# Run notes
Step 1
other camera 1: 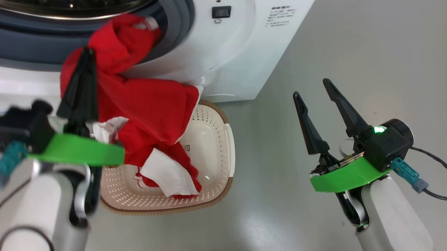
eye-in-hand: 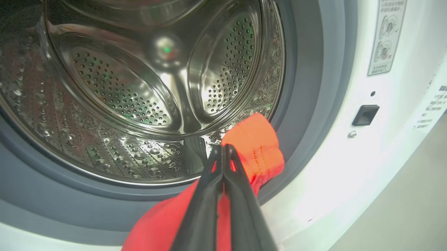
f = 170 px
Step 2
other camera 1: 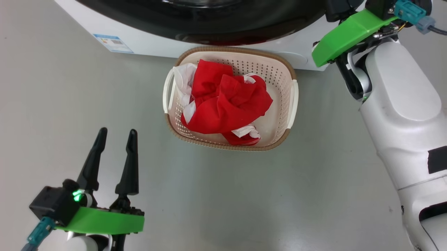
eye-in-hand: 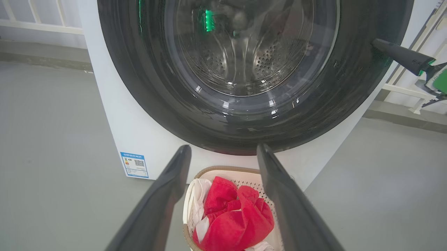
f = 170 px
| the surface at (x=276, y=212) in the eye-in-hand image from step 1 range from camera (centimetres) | 23 |
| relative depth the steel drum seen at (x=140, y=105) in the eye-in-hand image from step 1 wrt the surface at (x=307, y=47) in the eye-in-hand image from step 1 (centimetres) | 34 |
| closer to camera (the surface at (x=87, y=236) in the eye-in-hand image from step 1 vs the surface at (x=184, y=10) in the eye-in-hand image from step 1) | surface at (x=87, y=236) in the eye-in-hand image from step 1 |
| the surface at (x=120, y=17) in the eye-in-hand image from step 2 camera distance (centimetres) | 26 |
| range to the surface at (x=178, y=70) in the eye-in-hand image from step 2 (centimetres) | 36 |
